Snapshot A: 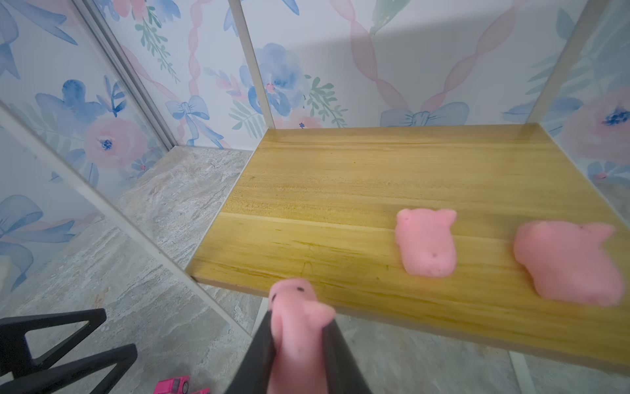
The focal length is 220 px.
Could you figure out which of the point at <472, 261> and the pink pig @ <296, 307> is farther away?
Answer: point at <472, 261>
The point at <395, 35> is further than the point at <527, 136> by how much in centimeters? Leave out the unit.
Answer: 14.0
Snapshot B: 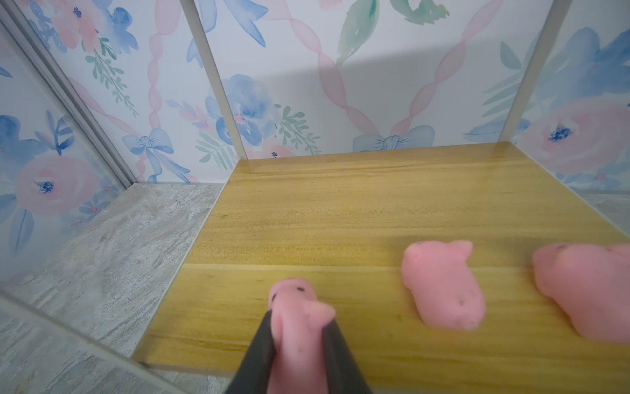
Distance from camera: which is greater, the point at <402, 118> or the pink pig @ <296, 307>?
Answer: point at <402, 118>
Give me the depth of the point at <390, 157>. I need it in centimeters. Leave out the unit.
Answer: 23.0
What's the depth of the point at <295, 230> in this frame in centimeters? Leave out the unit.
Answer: 17.6
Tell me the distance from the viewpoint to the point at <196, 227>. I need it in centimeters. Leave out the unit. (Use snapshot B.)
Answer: 44.1
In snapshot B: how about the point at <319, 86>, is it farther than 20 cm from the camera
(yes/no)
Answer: yes
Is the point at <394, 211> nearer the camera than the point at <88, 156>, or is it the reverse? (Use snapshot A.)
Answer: point at <394, 211>
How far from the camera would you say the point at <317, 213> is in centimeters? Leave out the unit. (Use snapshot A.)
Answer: 18.8
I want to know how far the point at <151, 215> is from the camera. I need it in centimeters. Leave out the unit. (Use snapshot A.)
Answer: 47.9
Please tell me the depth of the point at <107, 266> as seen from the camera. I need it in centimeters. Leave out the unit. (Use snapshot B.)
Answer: 39.6
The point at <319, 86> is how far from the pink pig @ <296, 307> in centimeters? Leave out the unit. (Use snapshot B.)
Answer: 38.1
